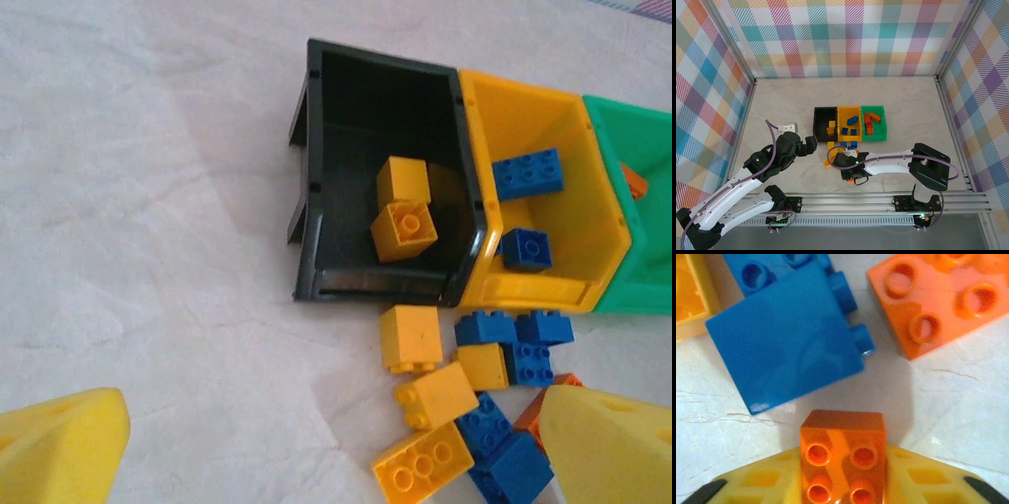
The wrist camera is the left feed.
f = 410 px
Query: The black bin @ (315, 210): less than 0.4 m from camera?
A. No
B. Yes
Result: B
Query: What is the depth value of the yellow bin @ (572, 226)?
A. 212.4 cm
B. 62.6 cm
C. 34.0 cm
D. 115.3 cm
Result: C
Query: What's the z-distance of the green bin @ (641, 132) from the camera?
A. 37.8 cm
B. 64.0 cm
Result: A
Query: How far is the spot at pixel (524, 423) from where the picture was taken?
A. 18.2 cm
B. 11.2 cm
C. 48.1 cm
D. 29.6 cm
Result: D
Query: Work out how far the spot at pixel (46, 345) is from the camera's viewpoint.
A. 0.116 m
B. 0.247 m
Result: B
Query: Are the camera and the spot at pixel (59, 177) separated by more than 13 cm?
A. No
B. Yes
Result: B
